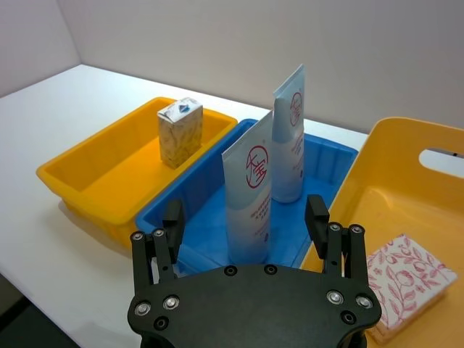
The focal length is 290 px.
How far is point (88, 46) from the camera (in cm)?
77.5
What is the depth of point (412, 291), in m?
0.265
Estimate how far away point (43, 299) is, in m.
0.312
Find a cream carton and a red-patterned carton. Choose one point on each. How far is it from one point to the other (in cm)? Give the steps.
Cream carton: pixel (179, 130), depth ≈ 40.2 cm
Red-patterned carton: pixel (406, 278), depth ≈ 27.6 cm
Gap in the image plane ≈ 29.4 cm
Depth gap = 40.2 - 27.6 = 12.6 cm
Straight-line distance = √(gap in the image plane² + depth gap²) = √(29.4² + 12.6²) = 32.0 cm
